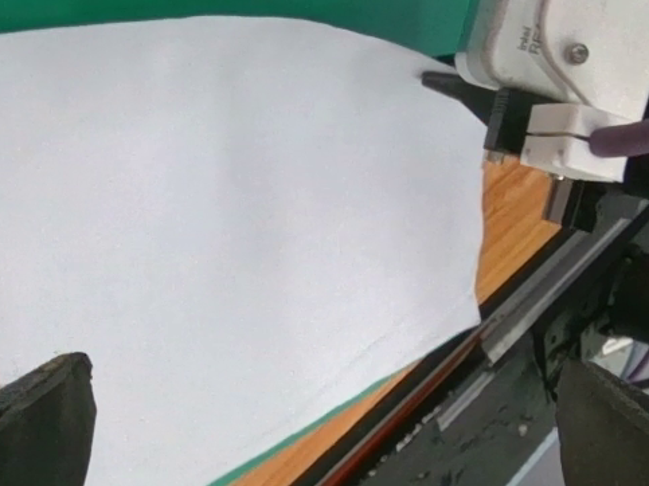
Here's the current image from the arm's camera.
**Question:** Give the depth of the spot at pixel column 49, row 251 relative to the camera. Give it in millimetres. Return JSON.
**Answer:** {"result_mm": 295}

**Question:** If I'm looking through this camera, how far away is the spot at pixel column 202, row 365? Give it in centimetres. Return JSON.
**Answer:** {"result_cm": 36.2}

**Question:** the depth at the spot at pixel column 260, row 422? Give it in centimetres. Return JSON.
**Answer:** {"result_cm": 39.8}

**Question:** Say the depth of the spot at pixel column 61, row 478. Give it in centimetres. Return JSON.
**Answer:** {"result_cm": 13.0}

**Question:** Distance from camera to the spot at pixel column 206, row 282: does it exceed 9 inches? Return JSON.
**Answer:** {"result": true}

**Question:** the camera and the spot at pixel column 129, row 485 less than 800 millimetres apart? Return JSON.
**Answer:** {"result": true}

